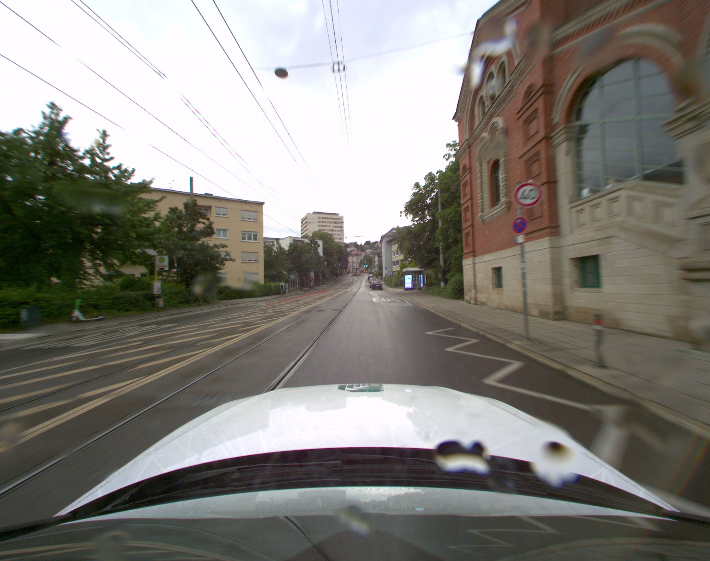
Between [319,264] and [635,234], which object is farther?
[319,264]

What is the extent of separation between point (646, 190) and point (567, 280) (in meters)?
3.17

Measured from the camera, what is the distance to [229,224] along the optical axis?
35.6 m

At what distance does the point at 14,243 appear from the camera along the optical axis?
44.2ft

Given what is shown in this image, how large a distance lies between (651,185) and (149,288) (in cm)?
2411

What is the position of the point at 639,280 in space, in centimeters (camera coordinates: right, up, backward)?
(651, 0, -631)

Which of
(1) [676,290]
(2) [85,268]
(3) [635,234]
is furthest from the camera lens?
(2) [85,268]

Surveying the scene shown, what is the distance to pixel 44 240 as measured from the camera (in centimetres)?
1437

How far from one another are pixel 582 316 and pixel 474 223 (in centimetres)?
827

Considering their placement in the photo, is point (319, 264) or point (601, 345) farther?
point (319, 264)

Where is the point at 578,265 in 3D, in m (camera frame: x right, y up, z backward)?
(6.81, 0.44, -8.42)

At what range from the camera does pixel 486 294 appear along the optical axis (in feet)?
45.7

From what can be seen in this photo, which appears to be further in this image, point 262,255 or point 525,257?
point 262,255

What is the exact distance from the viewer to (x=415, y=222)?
29.3 meters

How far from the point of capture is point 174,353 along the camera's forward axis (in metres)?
6.34

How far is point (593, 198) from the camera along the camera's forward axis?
7604 millimetres

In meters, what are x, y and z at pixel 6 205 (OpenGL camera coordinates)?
(-15.61, 3.30, -12.47)

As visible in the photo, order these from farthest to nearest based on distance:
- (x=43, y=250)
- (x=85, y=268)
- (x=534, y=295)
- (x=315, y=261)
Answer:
(x=315, y=261), (x=85, y=268), (x=43, y=250), (x=534, y=295)

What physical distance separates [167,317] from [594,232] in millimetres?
18674

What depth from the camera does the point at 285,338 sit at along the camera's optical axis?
24.8ft

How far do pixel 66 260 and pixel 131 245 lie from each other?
3031mm

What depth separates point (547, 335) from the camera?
6748mm

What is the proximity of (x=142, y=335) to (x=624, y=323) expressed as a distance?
1373 centimetres
